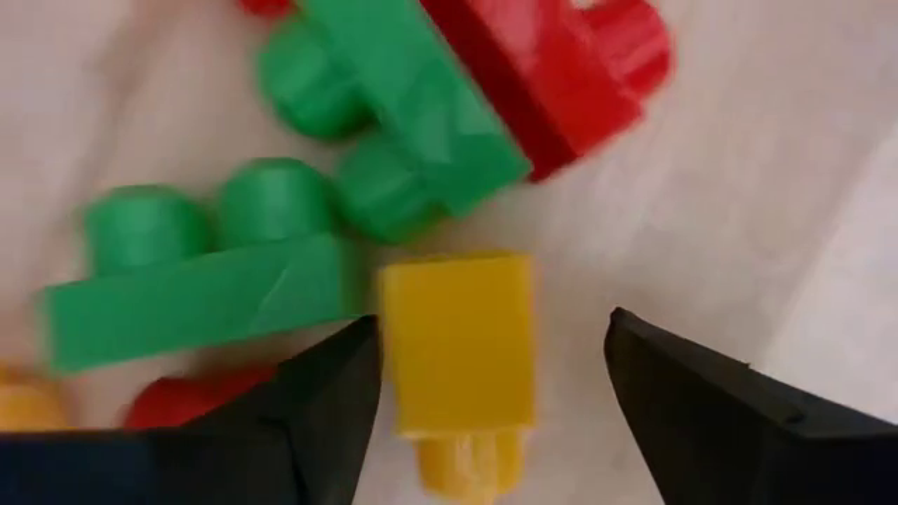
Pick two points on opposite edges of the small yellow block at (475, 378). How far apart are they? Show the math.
Actual size: about 3.0 cm
Endpoints: (392, 383), (535, 375)
Size in the image = sqrt((535 - 392)^2 + (383 - 375)^2) = 143 px
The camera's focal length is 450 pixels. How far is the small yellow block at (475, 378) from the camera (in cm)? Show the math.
Distance = focal length * actual size / size in the image = 450 * 3.0 / 143 = 9.4 cm
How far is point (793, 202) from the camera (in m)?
0.124
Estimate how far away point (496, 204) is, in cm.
12.3
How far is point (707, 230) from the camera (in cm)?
12.4
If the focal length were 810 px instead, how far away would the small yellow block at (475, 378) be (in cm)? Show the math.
Distance = focal length * actual size / size in the image = 810 * 3.0 / 143 = 17.0 cm
